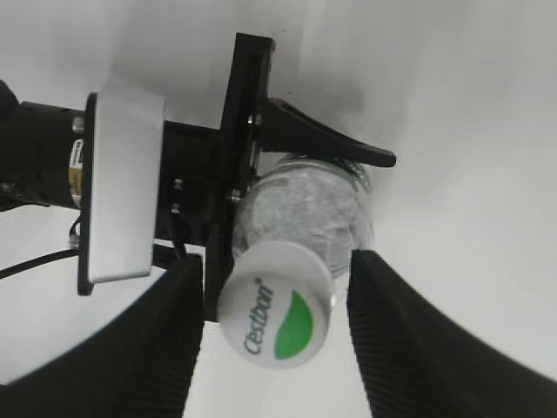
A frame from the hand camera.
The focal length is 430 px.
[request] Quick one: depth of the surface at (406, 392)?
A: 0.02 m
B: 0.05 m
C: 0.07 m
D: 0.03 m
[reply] C
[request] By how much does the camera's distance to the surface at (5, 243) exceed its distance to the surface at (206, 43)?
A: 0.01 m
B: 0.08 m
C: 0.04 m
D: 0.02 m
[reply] B
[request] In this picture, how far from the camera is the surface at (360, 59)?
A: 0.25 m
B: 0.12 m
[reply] A
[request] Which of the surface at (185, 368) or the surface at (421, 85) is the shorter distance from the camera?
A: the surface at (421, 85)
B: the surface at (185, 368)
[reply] B
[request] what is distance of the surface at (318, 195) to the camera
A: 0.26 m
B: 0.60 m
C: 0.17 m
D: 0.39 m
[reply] C
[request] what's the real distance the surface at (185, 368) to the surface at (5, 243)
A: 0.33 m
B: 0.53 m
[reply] A
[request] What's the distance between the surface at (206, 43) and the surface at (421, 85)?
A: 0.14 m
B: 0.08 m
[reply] A
